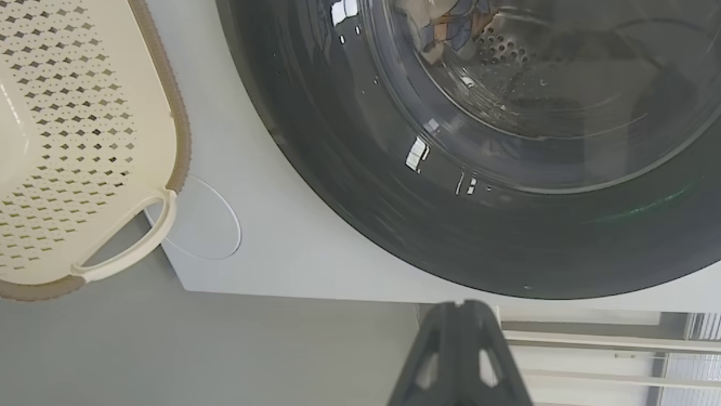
Q1. how far apart the spot at pixel (262, 398) and the spot at pixel (234, 125)
Report lengths in inches. Just the number.
A1. 19.6

Q2. Camera distance of the spot at pixel (43, 167)? Report lengths in inches. Just the number.
A2. 19.8

Q3. Compute the depth of the spot at pixel (501, 132) in camera coordinates. Report lengths in inches. Just the number.
A3. 17.3

Q4. Camera-wise, the spot at pixel (576, 40) or the spot at pixel (286, 314), which is closer?
A4. spot at pixel (576, 40)

